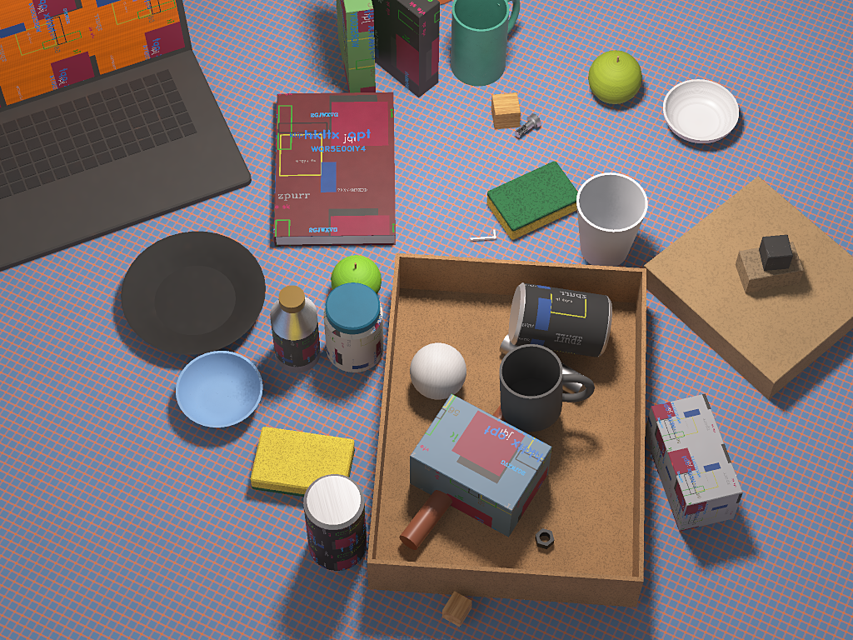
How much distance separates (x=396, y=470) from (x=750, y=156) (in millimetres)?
638

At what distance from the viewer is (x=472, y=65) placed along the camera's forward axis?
2.38 m

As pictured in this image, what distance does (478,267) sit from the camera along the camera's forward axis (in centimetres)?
219.8

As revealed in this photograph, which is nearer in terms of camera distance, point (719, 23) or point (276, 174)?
point (276, 174)

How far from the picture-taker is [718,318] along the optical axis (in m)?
2.19

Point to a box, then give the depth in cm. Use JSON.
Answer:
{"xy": [480, 464], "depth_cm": 205.1}

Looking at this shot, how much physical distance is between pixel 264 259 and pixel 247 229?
50 millimetres

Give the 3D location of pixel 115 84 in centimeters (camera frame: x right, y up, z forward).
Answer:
(-40.7, 30.8, 239.7)

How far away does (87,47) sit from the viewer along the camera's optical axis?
92.56 inches

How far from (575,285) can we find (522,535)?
0.32m

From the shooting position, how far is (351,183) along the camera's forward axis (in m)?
2.31

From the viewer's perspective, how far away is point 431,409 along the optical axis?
7.112ft

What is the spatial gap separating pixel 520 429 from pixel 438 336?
6.75 inches

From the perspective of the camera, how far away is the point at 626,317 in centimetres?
223.3

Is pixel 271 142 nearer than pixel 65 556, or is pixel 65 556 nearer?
pixel 65 556

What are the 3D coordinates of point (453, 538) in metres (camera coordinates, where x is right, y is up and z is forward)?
(0.031, -0.249, 2.084)

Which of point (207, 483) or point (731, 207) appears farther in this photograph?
point (731, 207)

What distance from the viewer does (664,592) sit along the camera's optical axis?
80.94 inches
